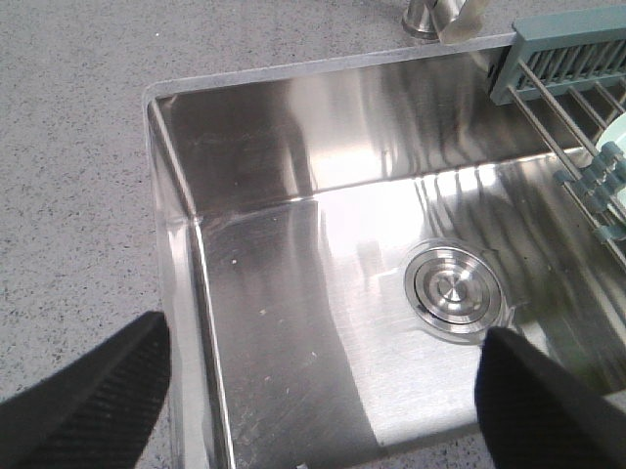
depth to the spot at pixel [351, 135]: 55.2 centimetres
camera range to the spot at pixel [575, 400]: 8.1 centimetres
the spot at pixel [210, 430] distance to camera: 42.2 centimetres
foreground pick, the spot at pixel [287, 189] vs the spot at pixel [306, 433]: the spot at pixel [306, 433]
